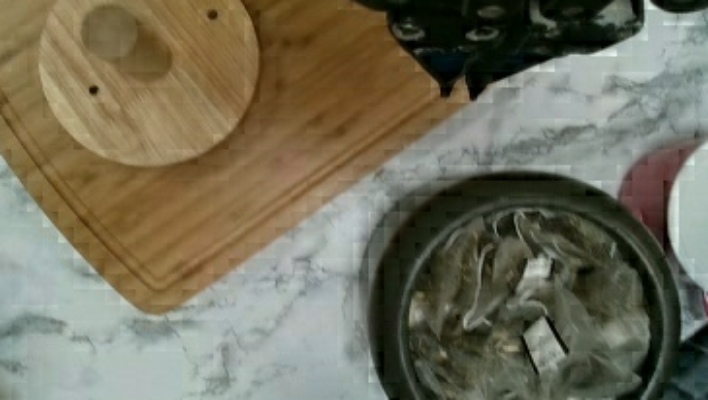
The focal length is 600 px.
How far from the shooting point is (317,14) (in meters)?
0.42

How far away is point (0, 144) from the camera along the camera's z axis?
0.41m

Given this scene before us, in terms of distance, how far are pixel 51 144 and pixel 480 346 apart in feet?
1.03

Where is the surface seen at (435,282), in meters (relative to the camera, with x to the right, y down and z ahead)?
(0.040, 0.041, 0.298)

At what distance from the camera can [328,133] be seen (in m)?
0.42

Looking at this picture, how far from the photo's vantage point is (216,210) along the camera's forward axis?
1.365 ft

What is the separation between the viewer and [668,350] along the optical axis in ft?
0.98

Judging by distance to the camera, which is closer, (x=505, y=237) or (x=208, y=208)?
(x=505, y=237)

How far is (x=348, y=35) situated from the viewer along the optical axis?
1.368 feet

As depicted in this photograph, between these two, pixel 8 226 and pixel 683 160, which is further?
pixel 8 226

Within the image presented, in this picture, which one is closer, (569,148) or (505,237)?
(505,237)

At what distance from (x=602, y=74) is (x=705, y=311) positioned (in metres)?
0.18

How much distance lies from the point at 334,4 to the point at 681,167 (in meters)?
0.25

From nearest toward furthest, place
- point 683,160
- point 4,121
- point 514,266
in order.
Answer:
1. point 514,266
2. point 683,160
3. point 4,121

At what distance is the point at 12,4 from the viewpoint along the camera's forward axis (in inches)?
16.21

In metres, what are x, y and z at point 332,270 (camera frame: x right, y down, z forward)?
(-0.016, 0.052, 0.437)

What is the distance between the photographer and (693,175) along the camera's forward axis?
0.36m

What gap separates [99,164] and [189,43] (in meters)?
0.11

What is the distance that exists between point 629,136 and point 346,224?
218 mm

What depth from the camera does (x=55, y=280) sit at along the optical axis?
1.419ft

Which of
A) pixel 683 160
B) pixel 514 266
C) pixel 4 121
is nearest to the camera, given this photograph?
pixel 514 266

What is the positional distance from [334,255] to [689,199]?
0.23 meters

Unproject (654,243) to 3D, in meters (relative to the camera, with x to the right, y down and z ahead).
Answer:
(0.153, 0.022, 0.305)
